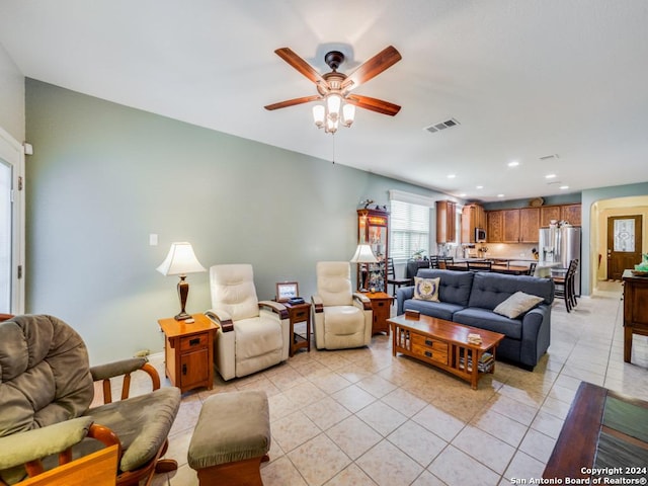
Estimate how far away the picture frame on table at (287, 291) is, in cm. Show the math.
Edges: (276, 291), (298, 291)
True span ≈ 32.4 cm
Span in the image = 298 - 276 = 22 px
Focal length ≈ 260 px
Depth = focal length * true span / span in the image = 260 * 32.4 / 22 = 382.9 cm
